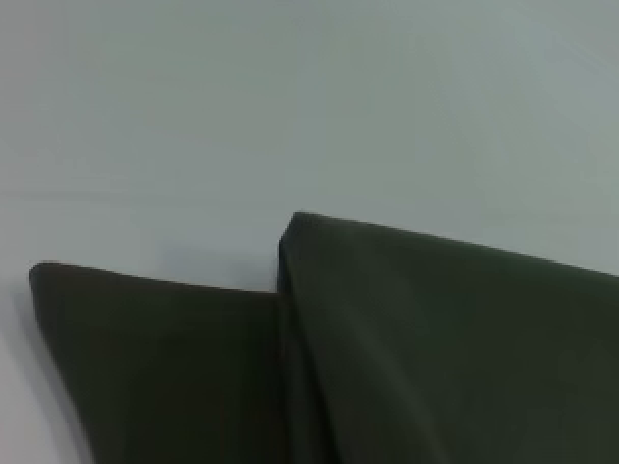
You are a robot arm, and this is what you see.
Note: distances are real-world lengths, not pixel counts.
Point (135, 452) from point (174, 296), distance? about 5.5 cm
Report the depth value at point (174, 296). about 31.9 cm
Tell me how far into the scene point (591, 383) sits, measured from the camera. about 33.7 cm
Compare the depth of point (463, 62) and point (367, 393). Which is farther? point (463, 62)
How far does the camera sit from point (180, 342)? about 30.5 cm
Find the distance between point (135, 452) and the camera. about 27.4 cm
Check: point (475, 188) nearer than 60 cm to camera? yes
